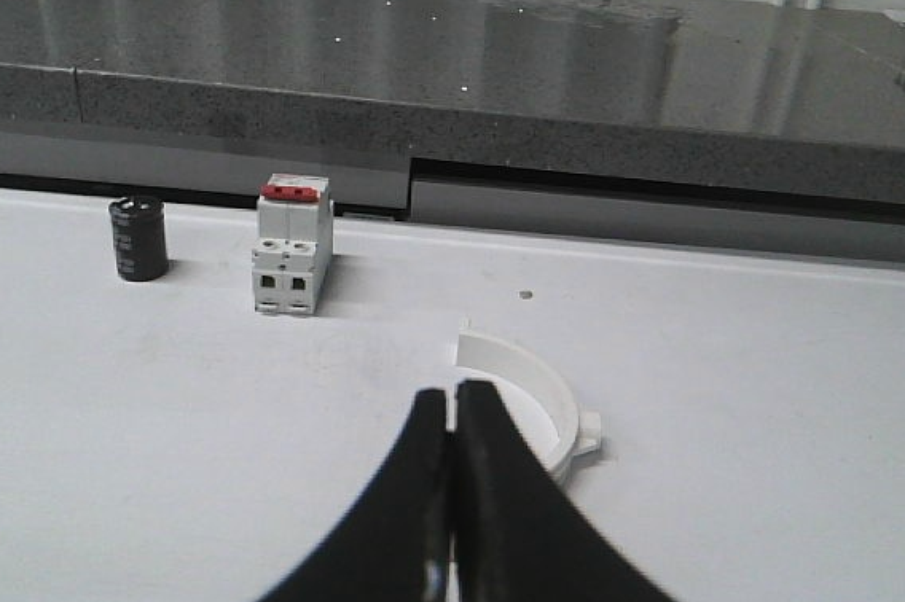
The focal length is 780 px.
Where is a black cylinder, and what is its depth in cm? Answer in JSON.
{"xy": [137, 217], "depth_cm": 46.4}
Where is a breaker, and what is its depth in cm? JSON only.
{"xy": [293, 203], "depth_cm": 45.4}
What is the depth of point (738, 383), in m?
0.45
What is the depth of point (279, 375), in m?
0.42
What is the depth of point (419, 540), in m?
0.07
